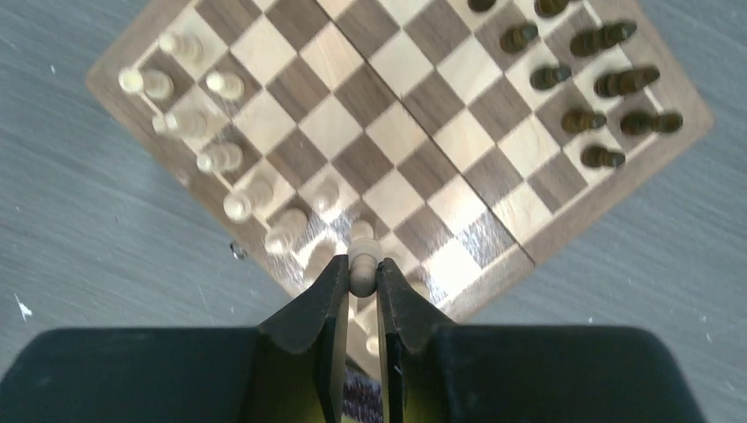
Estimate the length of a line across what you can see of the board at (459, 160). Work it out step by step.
Real size ≈ 33.3 cm
Opposite edges: (158, 160), (669, 160)
Size in pixels = 669 − 158 = 511 px
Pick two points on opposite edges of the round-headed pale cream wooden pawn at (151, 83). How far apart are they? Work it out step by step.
Real size ≈ 3.0 cm
Opposite edges: (118, 77), (172, 88)
Size in pixels = √((172 − 118)² + (88 − 77)²) = 55 px
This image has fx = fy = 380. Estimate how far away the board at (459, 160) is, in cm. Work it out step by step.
Distance = focal length × real size / size in pixels = 380 × 33.3 / 511 = 24.8 cm
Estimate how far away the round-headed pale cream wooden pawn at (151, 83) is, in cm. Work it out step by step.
Distance = focal length × real size / size in pixels = 380 × 3.0 / 55 = 20.7 cm
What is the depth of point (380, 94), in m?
0.237
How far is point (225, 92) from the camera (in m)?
0.224
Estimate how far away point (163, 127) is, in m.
0.207
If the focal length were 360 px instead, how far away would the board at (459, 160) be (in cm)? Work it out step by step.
Distance = focal length × real size / size in pixels = 360 × 33.3 / 511 = 23.5 cm
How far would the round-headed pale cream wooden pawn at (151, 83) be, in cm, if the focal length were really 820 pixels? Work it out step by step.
Distance = focal length × real size / size in pixels = 820 × 3.0 / 55 = 44.7 cm
